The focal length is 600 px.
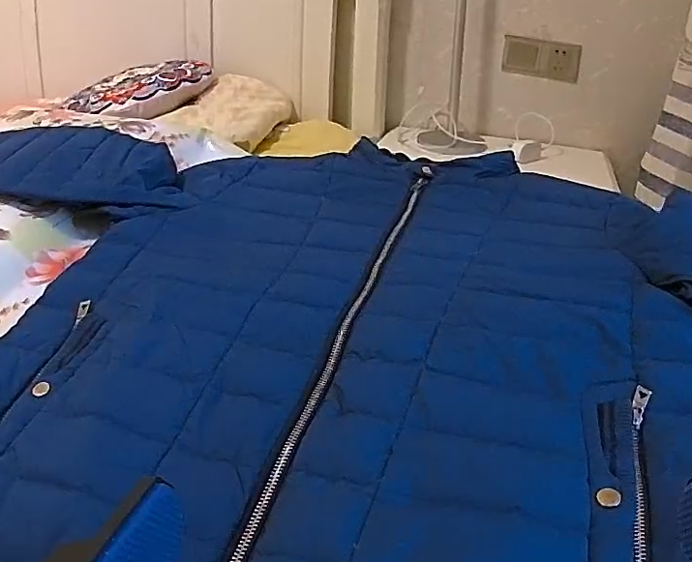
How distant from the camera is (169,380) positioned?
1.158ft

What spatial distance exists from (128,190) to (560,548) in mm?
509

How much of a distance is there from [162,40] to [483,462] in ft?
4.86

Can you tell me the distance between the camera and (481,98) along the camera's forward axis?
133.2cm

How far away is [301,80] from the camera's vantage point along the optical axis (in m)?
1.39

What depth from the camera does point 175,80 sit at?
3.966 ft

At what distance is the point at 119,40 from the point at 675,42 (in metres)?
1.41

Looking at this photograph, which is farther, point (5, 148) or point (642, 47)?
point (642, 47)

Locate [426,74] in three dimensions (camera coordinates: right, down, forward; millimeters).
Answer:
(178, -486, 1342)

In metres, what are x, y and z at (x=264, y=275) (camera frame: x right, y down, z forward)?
(-0.063, -0.005, 0.463)

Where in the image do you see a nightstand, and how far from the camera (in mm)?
(570, 163), 1212 mm

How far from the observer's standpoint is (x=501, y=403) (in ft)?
1.07

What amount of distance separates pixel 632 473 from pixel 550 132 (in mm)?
1178

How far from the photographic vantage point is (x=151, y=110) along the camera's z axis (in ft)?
3.80

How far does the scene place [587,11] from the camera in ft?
3.80

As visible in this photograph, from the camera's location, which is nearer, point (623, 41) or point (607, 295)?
point (607, 295)

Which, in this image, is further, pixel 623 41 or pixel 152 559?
pixel 623 41

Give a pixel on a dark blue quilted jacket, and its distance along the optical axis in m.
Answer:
(390, 412), 0.324 m

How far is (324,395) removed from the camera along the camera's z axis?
0.34 m
